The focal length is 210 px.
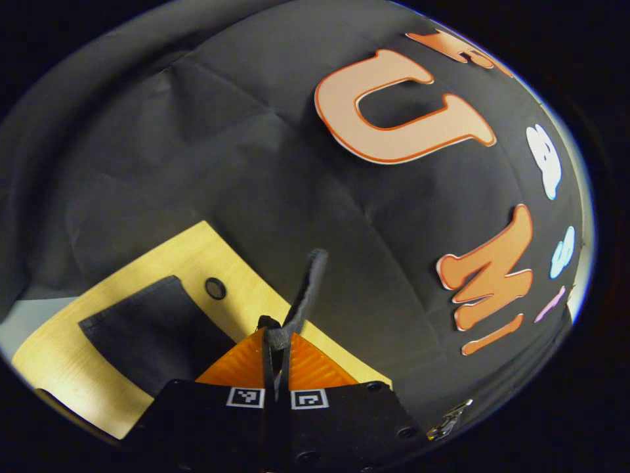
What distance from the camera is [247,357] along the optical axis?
3.50 inches

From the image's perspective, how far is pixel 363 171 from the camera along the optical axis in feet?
1.205

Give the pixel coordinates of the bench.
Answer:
(56,354)

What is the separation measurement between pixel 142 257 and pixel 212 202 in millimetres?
246

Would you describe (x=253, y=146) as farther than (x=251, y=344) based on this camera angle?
Yes

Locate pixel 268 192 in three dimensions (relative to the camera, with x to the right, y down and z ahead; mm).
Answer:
(-100, -111, 442)

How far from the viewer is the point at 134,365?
0.162m

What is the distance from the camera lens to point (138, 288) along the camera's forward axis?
0.866 feet

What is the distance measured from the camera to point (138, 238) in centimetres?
48.6

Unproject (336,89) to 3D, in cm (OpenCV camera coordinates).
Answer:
(5.8, -31.3, 30.6)

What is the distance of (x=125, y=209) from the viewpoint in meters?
0.425

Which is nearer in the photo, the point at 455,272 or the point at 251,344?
the point at 251,344

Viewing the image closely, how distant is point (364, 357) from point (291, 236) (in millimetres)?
532

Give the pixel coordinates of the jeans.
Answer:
[306,289]

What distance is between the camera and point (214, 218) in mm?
515

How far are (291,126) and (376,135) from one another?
171 mm

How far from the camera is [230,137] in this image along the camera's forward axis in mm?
393

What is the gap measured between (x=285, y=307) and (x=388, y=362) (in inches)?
17.32

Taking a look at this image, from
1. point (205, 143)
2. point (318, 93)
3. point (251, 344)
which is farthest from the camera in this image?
point (205, 143)
